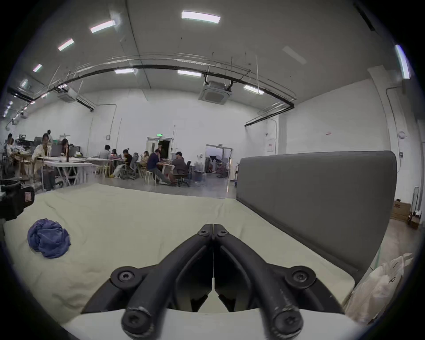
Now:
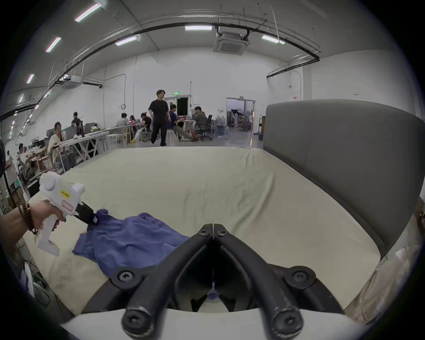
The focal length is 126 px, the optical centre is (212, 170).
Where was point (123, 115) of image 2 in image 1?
[107, 147]
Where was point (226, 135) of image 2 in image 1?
[203, 181]
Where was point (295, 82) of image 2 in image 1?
[271, 130]
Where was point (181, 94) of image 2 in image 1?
[164, 137]
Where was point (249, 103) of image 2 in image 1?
[227, 151]
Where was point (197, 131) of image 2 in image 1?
[175, 176]
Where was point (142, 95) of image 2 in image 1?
[127, 130]
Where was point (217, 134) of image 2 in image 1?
[194, 180]
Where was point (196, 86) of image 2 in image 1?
[179, 130]
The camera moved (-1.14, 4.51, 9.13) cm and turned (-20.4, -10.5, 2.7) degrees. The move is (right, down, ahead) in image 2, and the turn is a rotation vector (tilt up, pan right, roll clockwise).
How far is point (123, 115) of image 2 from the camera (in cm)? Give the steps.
In image 1: (107, 147)
Lens distortion: too large to triangulate
Depth by eye ≈ 393.9 cm
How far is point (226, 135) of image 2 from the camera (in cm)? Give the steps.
In image 1: (203, 181)
Lens distortion: small
Corrected for the turn = (203, 181) rotated by (20.4, 10.5, -2.7) degrees = (226, 135)
Disparity in x = 226 − 226 = 0 px, too small to triangulate
Depth by eye ≈ 593.8 cm
